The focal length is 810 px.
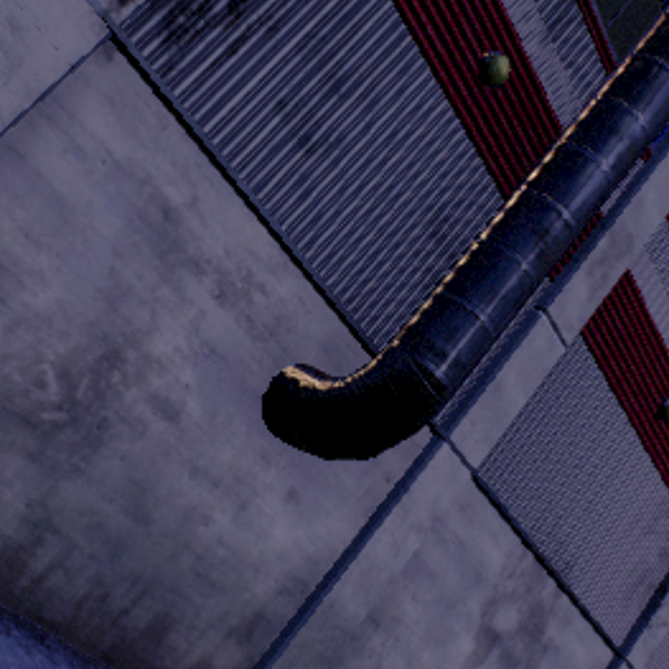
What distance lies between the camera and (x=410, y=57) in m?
9.94

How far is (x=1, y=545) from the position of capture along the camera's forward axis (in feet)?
28.2

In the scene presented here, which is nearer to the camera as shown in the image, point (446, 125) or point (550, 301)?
point (446, 125)

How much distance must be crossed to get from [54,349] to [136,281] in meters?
1.08

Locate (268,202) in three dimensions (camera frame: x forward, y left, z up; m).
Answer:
(9.33, 0.75, 1.55)

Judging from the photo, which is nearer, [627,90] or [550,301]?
[627,90]

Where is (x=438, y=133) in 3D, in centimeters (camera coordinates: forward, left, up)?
(1052, -138, 265)

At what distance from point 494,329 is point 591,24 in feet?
17.8

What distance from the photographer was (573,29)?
1145 centimetres

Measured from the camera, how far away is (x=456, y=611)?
43.5 ft

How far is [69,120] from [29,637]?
5247 mm

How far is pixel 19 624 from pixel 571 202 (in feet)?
25.1

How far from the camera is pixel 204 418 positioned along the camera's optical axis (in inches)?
378

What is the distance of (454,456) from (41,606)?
5856mm

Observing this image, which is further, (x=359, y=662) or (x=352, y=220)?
(x=359, y=662)

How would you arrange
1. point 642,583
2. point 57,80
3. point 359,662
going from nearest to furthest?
point 57,80
point 359,662
point 642,583

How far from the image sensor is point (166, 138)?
8435 mm

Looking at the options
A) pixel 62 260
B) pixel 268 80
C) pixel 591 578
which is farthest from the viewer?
pixel 591 578

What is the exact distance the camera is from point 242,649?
35.6ft

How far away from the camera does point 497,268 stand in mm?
9269

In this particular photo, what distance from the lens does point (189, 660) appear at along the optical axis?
409 inches

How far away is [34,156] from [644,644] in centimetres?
1519

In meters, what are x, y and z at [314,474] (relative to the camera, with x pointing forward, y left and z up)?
(10.79, 0.25, -1.81)
